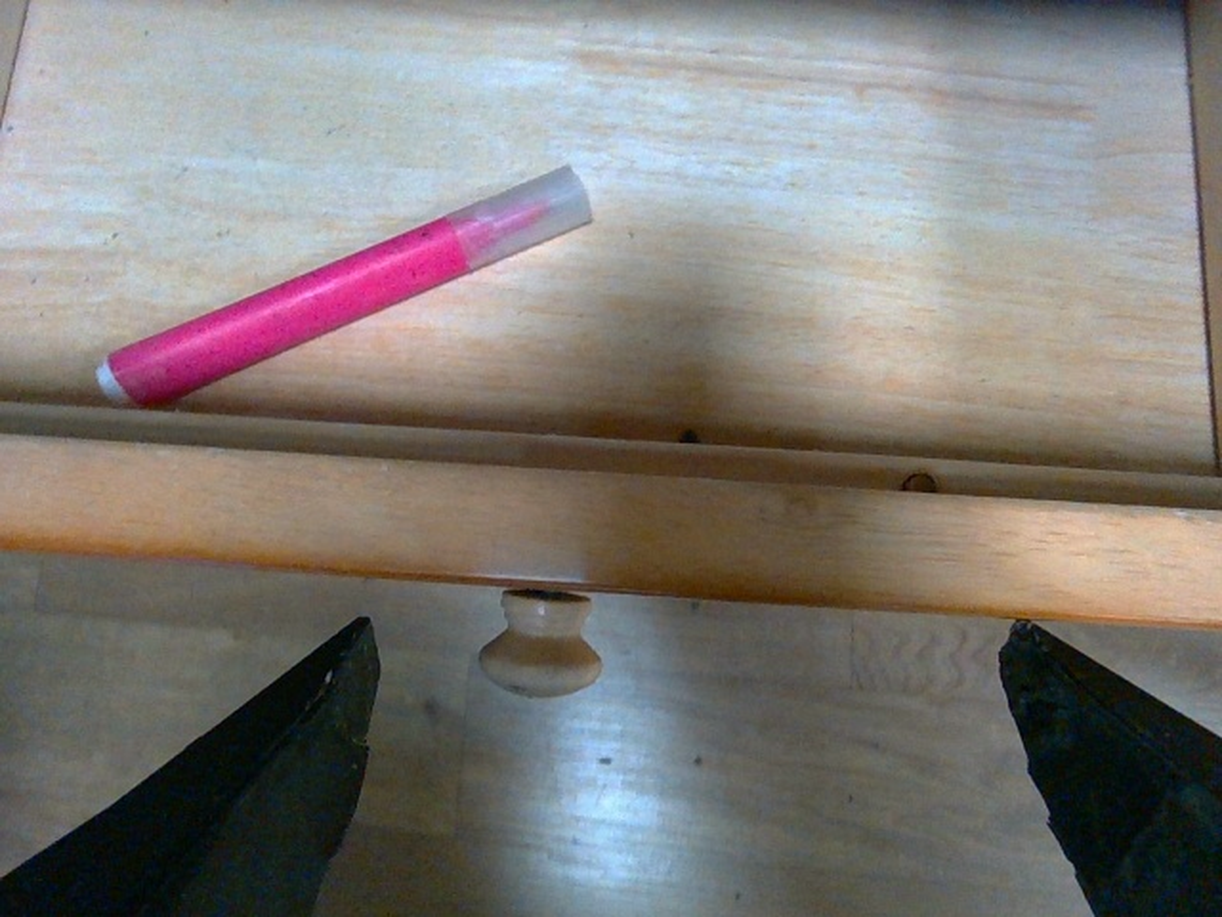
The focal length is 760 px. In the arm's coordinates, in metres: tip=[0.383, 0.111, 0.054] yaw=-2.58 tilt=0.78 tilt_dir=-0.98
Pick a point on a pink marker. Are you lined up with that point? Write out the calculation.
Pink marker: pixel (163, 367)
Where the gripper would land if lowered vertically: (636, 658)
Gap right in the picture ≈ -0.129 m
Gap up in the picture ≈ 0.069 m
Picture right, in the arm's axes = (cos(yaw), sin(yaw)) = (cos(-2.58), sin(-2.58)) = (-0.846, -0.533)
Picture up, in the arm's axes = (-sin(yaw), cos(yaw)) = (0.533, -0.846)
Move = gap right × picture right + gap up × picture up = -0.129 × (-0.846, -0.533) + 0.069 × (0.533, -0.846) = (0.146, 0.010) m
Target = tip + move = (0.383, 0.111) + (0.146, 0.010) = (0.529, 0.121) m
Length of the move = √(0.146² + 0.010²) = 0.146 m
Lined up (within 0.02 m)? 0.146 ≥ 0.02, so no
